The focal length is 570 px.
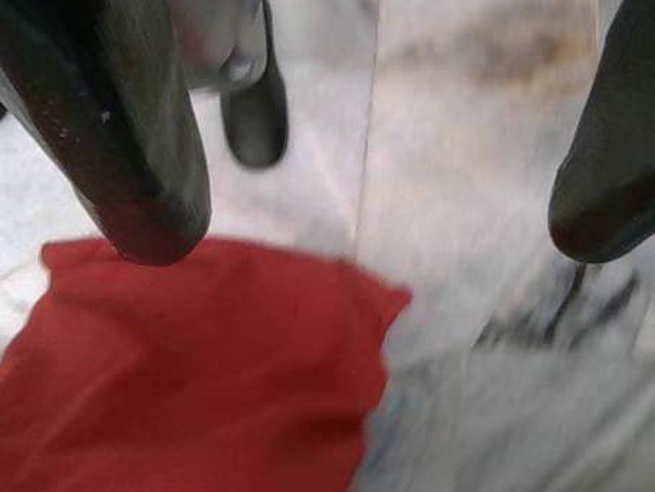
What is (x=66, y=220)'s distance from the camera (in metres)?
0.614

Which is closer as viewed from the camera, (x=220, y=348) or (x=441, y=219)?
(x=220, y=348)

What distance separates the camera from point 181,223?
85 millimetres

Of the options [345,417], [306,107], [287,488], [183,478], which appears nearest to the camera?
[183,478]

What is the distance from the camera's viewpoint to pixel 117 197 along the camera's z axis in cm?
7.2

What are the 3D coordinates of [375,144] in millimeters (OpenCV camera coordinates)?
(54, -113, 634)

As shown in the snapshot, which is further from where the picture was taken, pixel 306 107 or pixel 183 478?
pixel 306 107

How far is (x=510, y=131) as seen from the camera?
64.4cm

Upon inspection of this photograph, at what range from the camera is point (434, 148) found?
639 millimetres

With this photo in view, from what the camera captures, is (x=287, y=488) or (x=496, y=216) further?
(x=496, y=216)

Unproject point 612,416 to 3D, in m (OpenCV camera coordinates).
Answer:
(0.347, 0.208, 0.678)

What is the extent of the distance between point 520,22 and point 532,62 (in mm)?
47

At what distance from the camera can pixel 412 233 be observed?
0.643m

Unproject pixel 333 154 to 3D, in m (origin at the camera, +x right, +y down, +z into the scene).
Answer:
(0.007, -0.101, 0.632)

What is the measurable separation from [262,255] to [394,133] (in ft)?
0.659

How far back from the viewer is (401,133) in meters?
0.635

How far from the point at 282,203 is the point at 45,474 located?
42.3 centimetres

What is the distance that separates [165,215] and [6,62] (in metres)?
0.029

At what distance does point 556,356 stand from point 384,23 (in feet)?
1.422

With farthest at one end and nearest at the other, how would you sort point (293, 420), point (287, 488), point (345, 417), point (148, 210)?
point (345, 417) → point (293, 420) → point (287, 488) → point (148, 210)

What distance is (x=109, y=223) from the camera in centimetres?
7.9

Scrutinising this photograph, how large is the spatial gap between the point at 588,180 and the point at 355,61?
1.878 ft

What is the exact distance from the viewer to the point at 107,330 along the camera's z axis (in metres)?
0.471
